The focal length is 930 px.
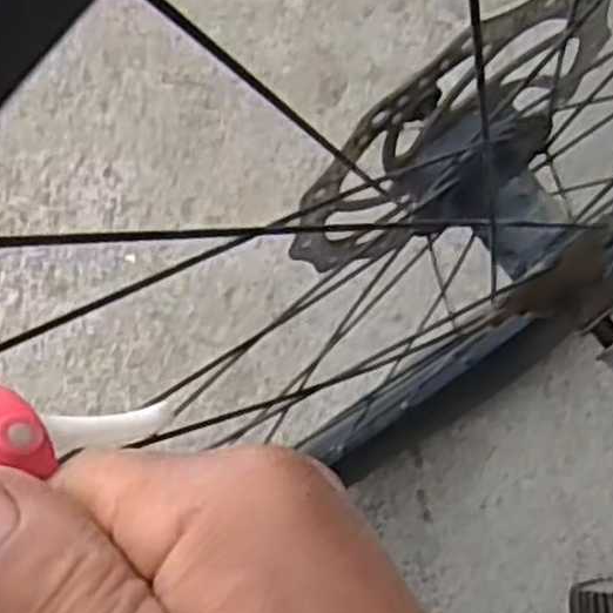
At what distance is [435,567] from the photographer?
62.7 centimetres

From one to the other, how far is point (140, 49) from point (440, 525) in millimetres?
415

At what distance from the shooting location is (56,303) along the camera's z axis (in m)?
0.691

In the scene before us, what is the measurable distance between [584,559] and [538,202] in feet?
1.189

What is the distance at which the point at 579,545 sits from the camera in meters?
0.619

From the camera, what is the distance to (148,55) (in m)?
0.727

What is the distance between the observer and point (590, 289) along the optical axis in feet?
1.104

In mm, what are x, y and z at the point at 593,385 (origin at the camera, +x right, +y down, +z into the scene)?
(205, 57, 642)

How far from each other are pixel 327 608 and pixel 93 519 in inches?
2.08

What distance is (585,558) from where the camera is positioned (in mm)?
616

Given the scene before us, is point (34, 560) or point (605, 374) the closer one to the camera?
point (34, 560)

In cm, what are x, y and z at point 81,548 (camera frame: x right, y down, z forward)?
(-4.3, 4.7, 18.3)

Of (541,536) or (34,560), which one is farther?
(541,536)

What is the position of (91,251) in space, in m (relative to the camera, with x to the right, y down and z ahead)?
(-0.153, -0.037, 0.698)

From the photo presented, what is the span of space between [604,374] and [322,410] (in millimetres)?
204

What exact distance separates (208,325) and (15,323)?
13.8 cm

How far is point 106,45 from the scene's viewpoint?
72.9 centimetres

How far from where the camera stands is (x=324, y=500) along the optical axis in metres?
0.185

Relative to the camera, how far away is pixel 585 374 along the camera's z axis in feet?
2.116

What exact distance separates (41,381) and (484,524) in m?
0.327
